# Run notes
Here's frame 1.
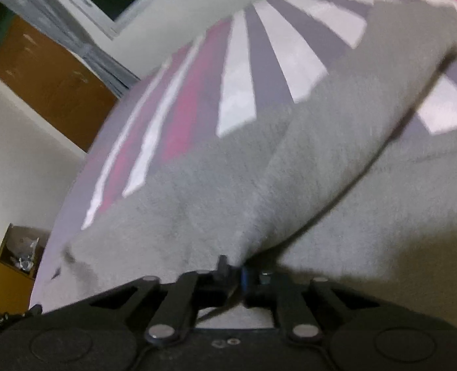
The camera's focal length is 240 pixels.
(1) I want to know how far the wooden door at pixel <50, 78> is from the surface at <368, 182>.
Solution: ~243.3 cm
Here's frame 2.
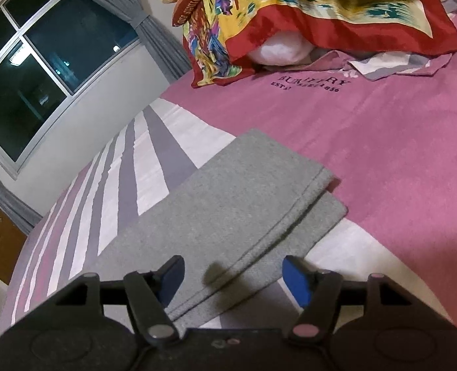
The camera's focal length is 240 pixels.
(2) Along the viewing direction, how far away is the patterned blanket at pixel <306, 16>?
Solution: ~31.2 cm
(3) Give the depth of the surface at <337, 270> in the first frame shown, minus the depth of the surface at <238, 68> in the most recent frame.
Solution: -39.0 cm
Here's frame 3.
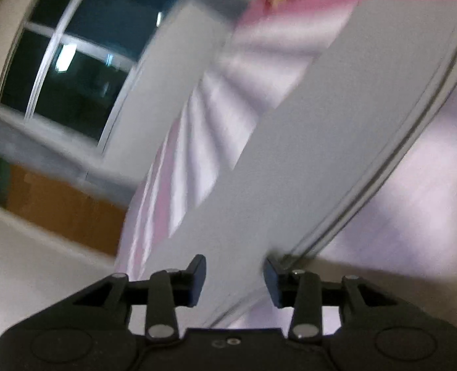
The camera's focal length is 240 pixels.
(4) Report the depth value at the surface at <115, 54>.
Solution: ~170.6 cm
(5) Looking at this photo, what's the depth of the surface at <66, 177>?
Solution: ~187.9 cm
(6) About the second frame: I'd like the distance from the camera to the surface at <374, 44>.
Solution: ~25.6 cm
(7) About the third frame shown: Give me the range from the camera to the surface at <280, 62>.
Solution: ~36.6 cm
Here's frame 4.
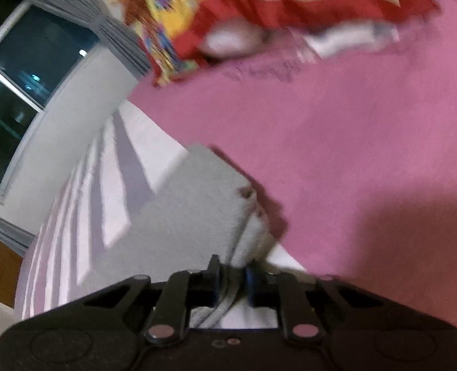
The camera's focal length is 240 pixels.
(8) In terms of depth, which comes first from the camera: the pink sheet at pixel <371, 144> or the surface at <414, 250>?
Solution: the surface at <414, 250>
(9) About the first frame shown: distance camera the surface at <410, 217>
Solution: ~12.4 cm
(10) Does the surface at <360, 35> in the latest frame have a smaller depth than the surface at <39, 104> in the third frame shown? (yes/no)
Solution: yes
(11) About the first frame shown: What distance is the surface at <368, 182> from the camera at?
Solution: ~15.6 cm
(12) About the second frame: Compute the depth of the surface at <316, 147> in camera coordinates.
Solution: ~22.1 cm
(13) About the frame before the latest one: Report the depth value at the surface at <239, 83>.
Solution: ~50.5 cm
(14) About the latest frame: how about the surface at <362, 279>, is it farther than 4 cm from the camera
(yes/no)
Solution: yes
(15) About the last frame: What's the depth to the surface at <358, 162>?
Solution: ~14.2 cm
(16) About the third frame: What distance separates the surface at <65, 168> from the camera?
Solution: ~182.1 cm
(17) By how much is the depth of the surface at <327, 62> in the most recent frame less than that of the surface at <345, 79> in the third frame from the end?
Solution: 5.8 cm
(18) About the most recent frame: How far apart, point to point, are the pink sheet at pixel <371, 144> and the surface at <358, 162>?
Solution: ~1.8 cm
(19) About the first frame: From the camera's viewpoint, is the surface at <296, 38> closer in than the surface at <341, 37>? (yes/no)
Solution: no
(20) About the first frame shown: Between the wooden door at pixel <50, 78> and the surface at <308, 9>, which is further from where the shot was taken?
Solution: the wooden door at pixel <50, 78>
